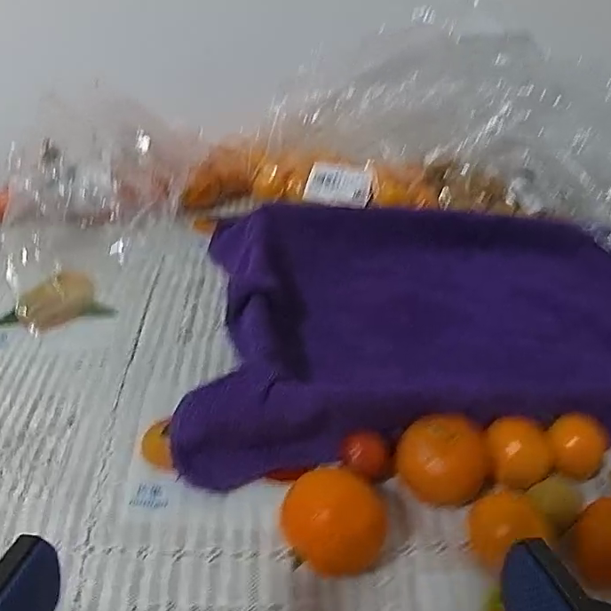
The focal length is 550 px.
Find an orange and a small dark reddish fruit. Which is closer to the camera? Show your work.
Orange: at (331, 514), depth: about 19.1 cm
Small dark reddish fruit: at (366, 454), depth: about 23.6 cm
Depths: 19.1 < 23.6
Answer: orange
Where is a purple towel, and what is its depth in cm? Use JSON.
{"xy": [380, 318], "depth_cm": 33.7}
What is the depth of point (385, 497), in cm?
23.9
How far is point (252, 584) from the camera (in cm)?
20.7
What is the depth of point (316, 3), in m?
0.428
